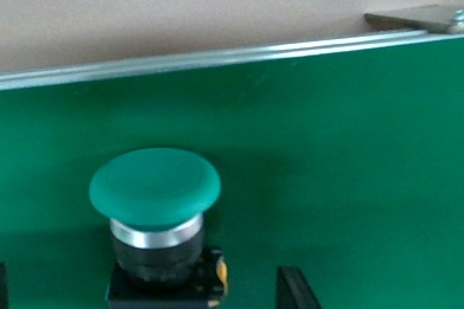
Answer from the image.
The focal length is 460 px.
Work out how far the green-capped button is from the camera's viewpoint. I need it in m.

0.143 metres

How far should you strafe to line up with the green-capped button in m?

0.004 metres to the right

Quick one: in the hand's frame, is the green-capped button up or down from the tool line, and how far in m?

0.038 metres up

